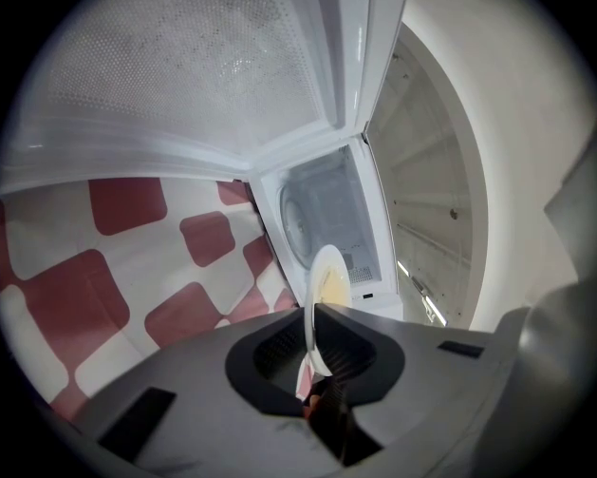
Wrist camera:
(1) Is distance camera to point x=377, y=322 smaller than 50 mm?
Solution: No.
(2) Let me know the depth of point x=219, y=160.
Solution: 154 mm.
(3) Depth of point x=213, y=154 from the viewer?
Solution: 137 mm.
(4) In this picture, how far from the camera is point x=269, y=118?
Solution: 114 mm.
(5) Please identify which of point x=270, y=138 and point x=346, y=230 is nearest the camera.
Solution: Point x=270, y=138.
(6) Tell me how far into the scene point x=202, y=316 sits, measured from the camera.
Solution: 143 mm.
